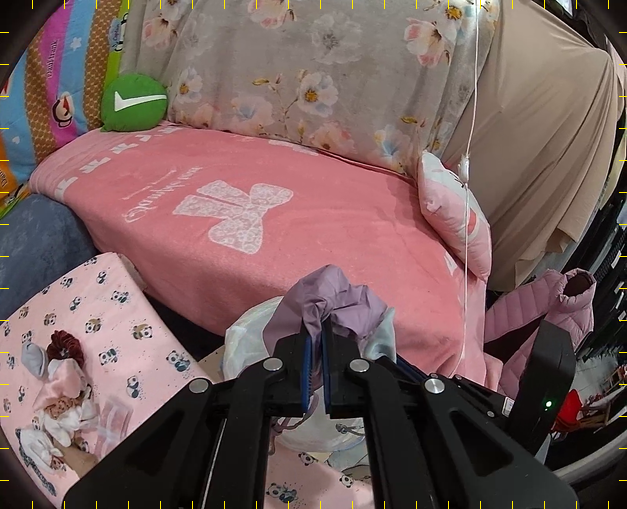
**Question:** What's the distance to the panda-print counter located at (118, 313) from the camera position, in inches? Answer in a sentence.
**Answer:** It's roughly 11.1 inches from the lens.

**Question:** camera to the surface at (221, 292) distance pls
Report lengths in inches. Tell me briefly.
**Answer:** Somewhere near 16.6 inches.

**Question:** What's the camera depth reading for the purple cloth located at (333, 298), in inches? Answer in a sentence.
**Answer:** Its depth is about 5.0 inches.

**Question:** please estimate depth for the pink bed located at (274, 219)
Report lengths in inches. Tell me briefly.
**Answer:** 20.0 inches, roughly.

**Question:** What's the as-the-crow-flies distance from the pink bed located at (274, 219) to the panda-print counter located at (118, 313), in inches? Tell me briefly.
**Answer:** Looks like 14.4 inches.

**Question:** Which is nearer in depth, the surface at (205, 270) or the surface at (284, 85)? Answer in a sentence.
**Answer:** That would be the surface at (205, 270).

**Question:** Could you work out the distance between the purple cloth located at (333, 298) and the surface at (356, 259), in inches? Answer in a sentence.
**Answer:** They're about 14.3 inches apart.

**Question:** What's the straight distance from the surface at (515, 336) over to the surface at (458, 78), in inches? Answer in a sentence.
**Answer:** The distance is about 36.0 inches.

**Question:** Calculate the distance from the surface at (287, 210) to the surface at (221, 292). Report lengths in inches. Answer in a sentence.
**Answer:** The distance is about 9.4 inches.

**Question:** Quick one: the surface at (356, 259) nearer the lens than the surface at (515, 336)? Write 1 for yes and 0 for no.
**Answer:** 1

